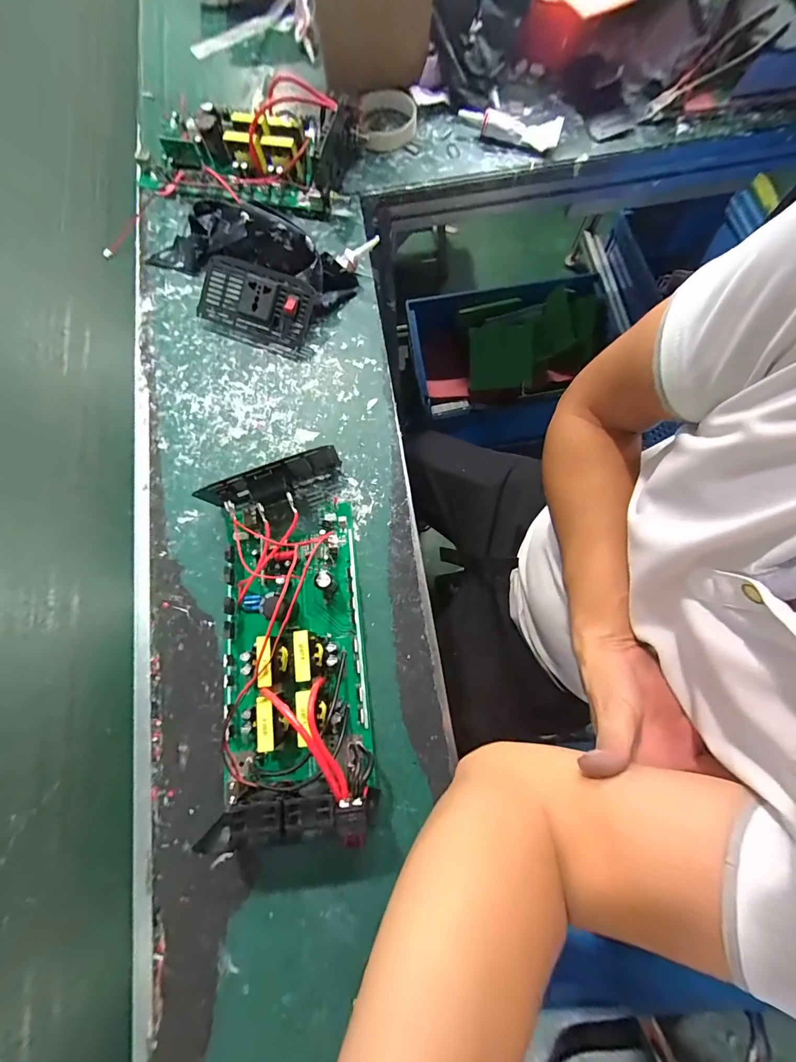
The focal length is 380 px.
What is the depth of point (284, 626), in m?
0.32
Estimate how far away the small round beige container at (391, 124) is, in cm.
51.0
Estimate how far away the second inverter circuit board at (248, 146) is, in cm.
48.3
